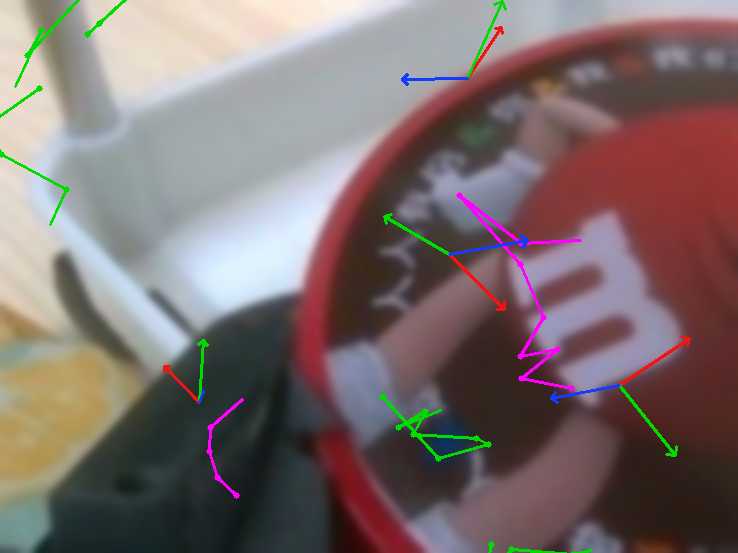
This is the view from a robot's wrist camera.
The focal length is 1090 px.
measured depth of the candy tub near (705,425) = 7 cm
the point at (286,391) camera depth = 9 cm
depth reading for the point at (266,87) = 30 cm
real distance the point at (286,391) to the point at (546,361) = 2 cm
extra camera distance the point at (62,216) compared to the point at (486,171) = 16 cm
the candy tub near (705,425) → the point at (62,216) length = 20 cm
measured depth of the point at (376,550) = 8 cm
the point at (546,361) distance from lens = 8 cm
